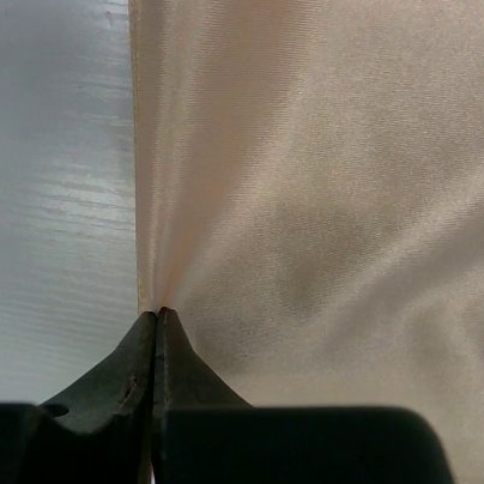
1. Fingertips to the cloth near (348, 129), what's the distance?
About 0.080 meters from the cloth near (348, 129).
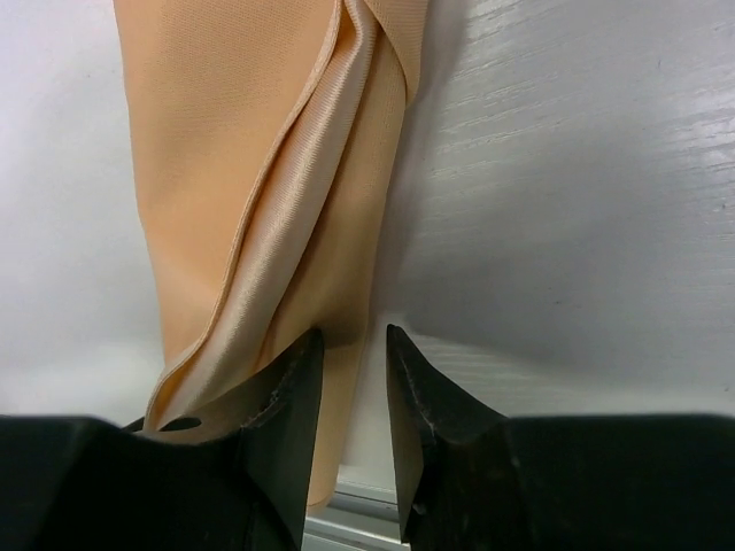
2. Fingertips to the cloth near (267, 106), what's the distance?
About 0.075 meters from the cloth near (267, 106).
